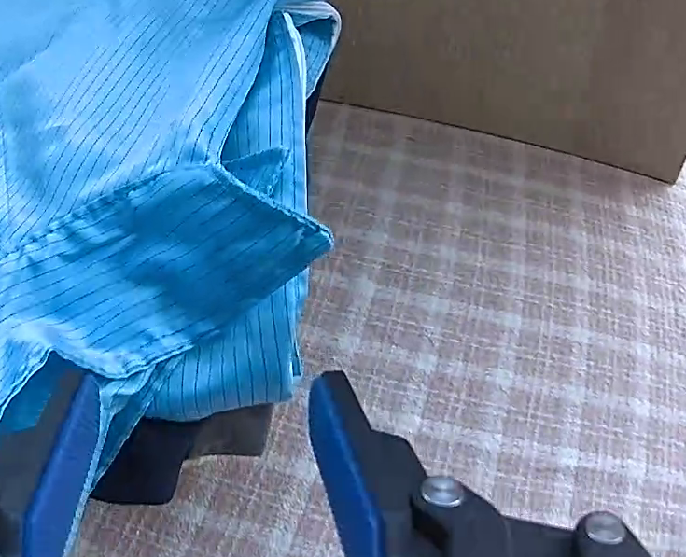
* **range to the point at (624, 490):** 29.4 centimetres
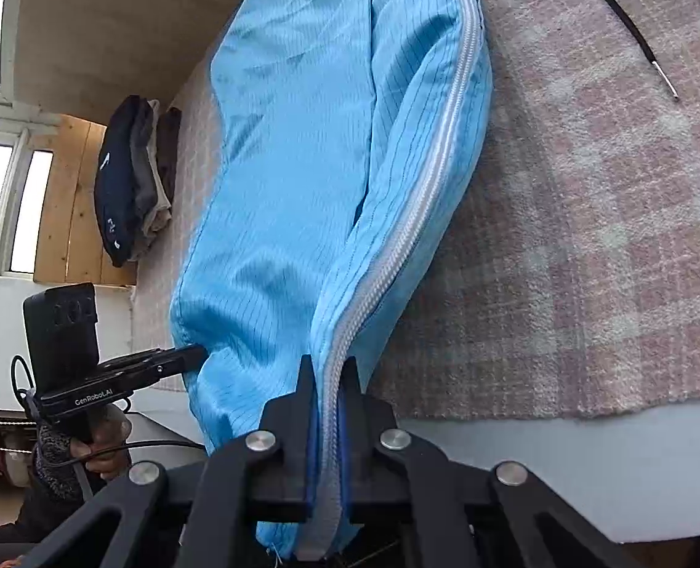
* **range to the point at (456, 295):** 19.3 centimetres
